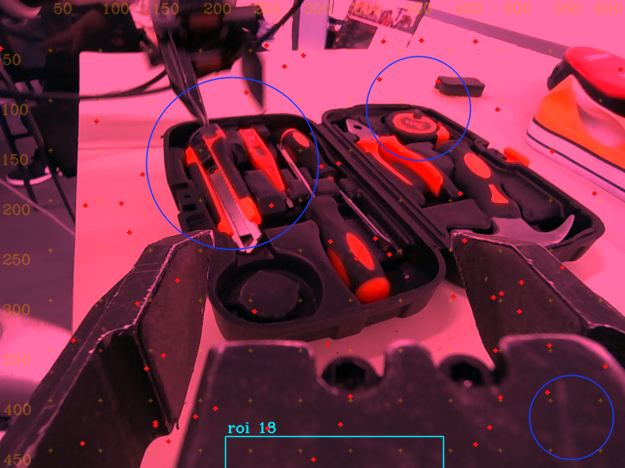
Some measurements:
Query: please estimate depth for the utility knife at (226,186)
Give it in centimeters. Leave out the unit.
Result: 28.1
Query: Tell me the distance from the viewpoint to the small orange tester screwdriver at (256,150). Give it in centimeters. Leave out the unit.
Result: 33.0
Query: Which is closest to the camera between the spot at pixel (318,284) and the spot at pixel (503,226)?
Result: spot at pixel (318,284)
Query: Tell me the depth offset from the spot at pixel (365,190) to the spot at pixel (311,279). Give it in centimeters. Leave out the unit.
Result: -6.9
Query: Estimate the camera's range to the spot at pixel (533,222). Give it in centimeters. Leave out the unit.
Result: 29.0
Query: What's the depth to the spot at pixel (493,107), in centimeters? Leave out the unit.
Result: 55.9
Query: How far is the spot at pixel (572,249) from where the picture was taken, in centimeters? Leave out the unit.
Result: 26.8
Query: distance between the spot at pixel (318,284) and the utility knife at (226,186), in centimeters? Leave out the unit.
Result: 10.9
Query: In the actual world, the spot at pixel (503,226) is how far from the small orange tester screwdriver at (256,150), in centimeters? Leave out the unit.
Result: 20.5
